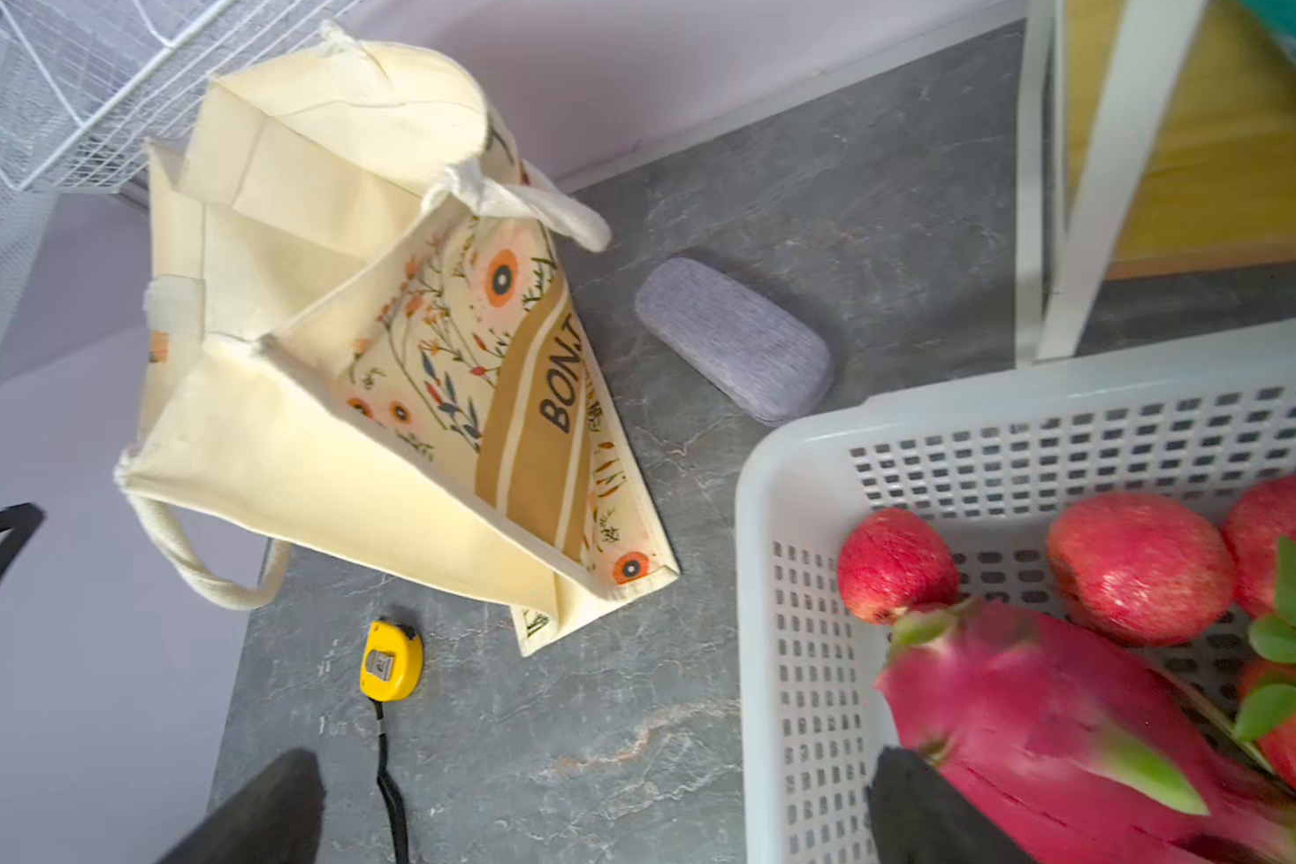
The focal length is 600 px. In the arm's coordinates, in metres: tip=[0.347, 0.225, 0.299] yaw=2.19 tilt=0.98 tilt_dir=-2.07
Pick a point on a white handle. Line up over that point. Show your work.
White handle: at (542, 202)
Spot straight below the gripper: (877, 721)
Error right in the image ~ -0.071 m
Error up in the image ~ 0.203 m
Image right, in the arm's axes = (cos(yaw), sin(yaw)) = (cos(2.19), sin(2.19)) = (-0.580, 0.814)
Image up, in the arm's axes = (-sin(yaw), cos(yaw)) = (-0.814, -0.580)
Move = error right * image right + error up * image up = -0.071 * (-0.580, 0.814) + 0.203 * (-0.814, -0.580) = (-0.124, -0.176) m
New position = tip + move = (0.347, 0.225) + (-0.124, -0.176) = (0.223, 0.049) m
Distance to move = sqrt((-0.124)**2 + (-0.176)**2) = 0.215 m
Already lined up (within 0.02 m)? 0.215 >= 0.02, so no
